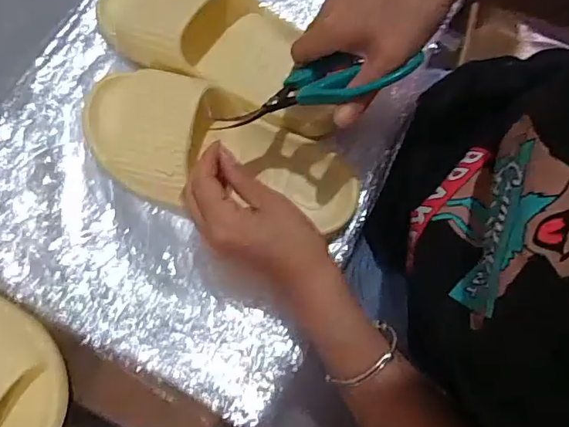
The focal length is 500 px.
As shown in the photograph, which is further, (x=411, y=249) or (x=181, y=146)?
(x=411, y=249)

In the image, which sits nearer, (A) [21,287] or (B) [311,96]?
(B) [311,96]

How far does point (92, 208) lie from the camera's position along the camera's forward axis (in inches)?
16.67

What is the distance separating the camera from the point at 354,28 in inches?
13.13

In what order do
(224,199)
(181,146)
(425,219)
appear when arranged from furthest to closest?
(425,219) > (181,146) > (224,199)

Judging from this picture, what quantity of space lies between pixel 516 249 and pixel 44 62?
0.412 meters

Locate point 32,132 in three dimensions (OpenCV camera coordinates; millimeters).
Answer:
(-224, -72, 431)

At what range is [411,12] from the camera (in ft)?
1.023

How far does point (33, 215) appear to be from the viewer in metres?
0.417

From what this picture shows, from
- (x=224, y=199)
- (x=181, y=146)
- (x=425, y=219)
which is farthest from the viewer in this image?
(x=425, y=219)

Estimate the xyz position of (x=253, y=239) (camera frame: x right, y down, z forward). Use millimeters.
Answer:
(-21, 17, 331)

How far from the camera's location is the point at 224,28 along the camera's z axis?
0.435 m

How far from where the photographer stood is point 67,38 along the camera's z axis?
443 millimetres

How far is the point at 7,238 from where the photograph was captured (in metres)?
0.410

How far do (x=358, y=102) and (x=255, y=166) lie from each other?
0.120m

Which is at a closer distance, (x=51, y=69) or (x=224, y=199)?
(x=224, y=199)

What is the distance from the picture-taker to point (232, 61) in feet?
1.438

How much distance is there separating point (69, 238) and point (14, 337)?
0.292 feet

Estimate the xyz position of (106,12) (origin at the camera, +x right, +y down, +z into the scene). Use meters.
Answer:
(-0.161, -0.181, 0.439)

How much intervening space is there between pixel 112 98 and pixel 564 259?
1.160 ft

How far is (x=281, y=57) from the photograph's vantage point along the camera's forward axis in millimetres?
446

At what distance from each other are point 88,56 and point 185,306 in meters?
0.244

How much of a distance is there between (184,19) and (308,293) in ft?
0.826
